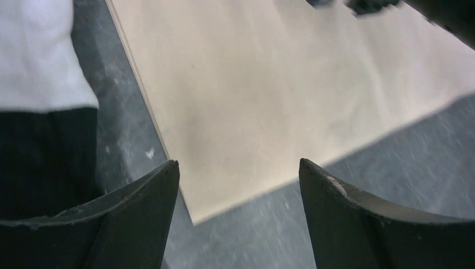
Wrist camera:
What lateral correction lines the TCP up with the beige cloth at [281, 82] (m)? Right 0.056 m.
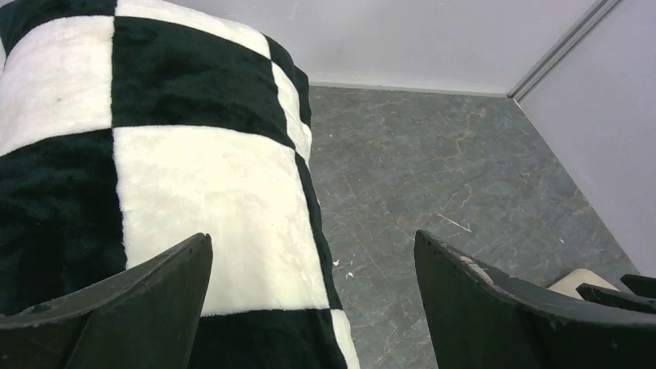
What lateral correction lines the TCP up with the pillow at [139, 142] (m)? Left 0.126 m.
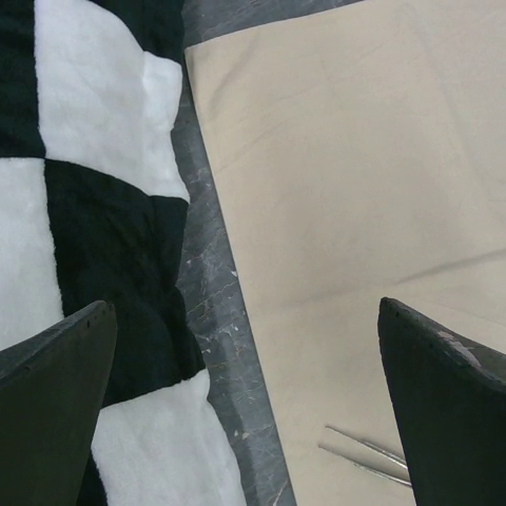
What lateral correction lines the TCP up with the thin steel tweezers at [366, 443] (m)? Right 0.099 m.
